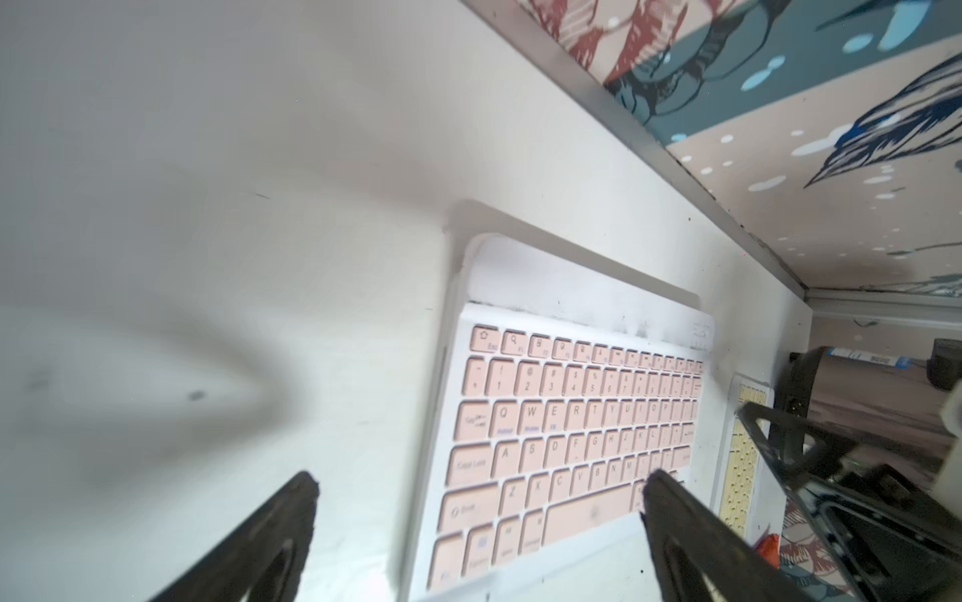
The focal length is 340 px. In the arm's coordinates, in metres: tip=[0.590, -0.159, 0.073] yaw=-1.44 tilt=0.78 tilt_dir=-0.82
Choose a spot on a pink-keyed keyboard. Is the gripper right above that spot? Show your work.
Pink-keyed keyboard: pixel (576, 415)
Spot straight below the gripper: (407, 430)
Error right in the image ≈ 0.090 m
Error up in the image ≈ -0.013 m (measured parallel to the ground, though from here the point appears above the landing spot)
Image right, in the arm's axes = (cos(yaw), sin(yaw)) = (cos(-1.44), sin(-1.44)) = (0.130, -0.991)
Image up, in the arm's axes = (-sin(yaw), cos(yaw)) = (0.991, 0.130)
Move = error right * image right + error up * image up = 0.090 * (0.130, -0.991) + (-0.013) * (0.991, 0.130) = (-0.001, -0.091) m
Target = tip + move = (0.590, -0.159) + (-0.001, -0.091) = (0.589, -0.250) m
Length of the move = sqrt((-0.001)^2 + (-0.091)^2) = 0.091 m
Lined up (within 0.02 m)? 0.091 >= 0.02, so no
